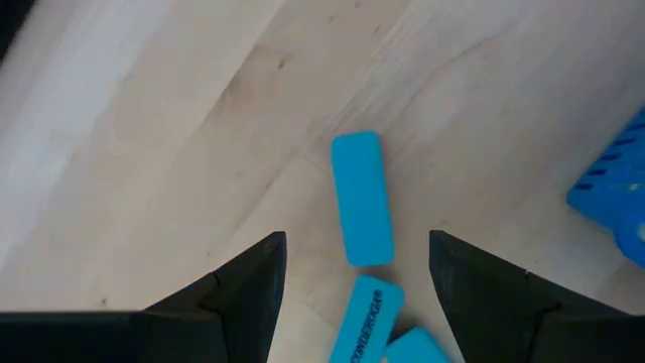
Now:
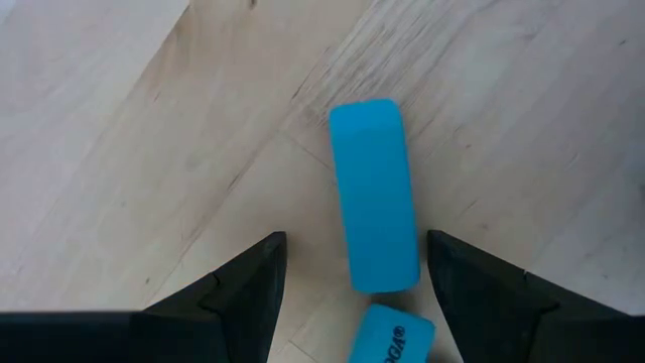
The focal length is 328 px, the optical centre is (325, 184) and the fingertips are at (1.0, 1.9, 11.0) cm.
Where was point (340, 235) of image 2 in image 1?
[338, 226]
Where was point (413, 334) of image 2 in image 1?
[388, 296]
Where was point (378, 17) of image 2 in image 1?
[367, 75]
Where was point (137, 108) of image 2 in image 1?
[204, 137]
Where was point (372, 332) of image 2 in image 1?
[360, 295]
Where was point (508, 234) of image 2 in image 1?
[460, 228]
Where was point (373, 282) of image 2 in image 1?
[362, 259]
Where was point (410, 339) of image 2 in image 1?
[386, 299]
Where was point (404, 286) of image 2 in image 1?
[384, 262]
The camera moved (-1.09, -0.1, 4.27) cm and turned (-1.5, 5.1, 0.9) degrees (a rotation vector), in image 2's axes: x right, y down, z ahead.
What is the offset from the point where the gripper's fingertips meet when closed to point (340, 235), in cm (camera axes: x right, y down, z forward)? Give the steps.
In image 1: (338, 226)
Lens distortion: small
With the camera's turn undone = (338, 226) rotated by (1.5, -5.1, -0.9) degrees = (309, 217)
Shift in x = 309 − 340 = -31 px
Pixels from centre = 309 − 325 = -16 px
Depth = (focal length × move right − pixels from centre × move ahead) ÷ shift = (328 × (-1.09) − (-16) × 4.27) ÷ (-31) = (-357.52 − (-68.32)) ÷ (-31) = -289.2 ÷ (-31) = 9.3 cm
Right of the camera = (x − centre x) × depth ÷ focal length = (340 − 325) × 9.3 ÷ 328 = 0.4 cm
Down from the camera = (y − centre y) × depth ÷ focal length = (235 − 184) × 9.3 ÷ 328 = 1.4 cm
From the fingertips = (right, down, depth) − fingertips = (0.4, 1.4, 9.3) − (1.0, 1.9, 11.0) = (-0.6, -0.5, -1.7) cm
Between the fingers? yes
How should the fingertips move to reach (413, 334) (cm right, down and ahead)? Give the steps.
In image 1: (388, 296)
Lens distortion: small
With the camera's turn undone = (388, 296) rotated by (1.5, -5.1, -0.9) degrees = (359, 284)
Shift in x = 359 − 413 = -54 px
Pixels from centre = 359 − 325 = 34 px
Depth = (focal length × move right − pixels from centre × move ahead) ÷ shift = (328 × (-1.09) − 34 × 4.27) ÷ (-54) = (-357.52 − 145.18) ÷ (-54) = -502.7 ÷ (-54) = 9.3 cm
Right of the camera = (x − centre x) × depth ÷ focal length = (413 − 325) × 9.3 ÷ 328 = 2.5 cm
Down from the camera = (y − centre y) × depth ÷ focal length = (334 − 184) × 9.3 ÷ 328 = 4.3 cm
From the fingertips = (right, down, depth) − fingertips = (2.5, 4.3, 9.3) − (1.0, 1.9, 11.0) = (1.5, 2.4, -1.7) cm
Between the fingers? maybe
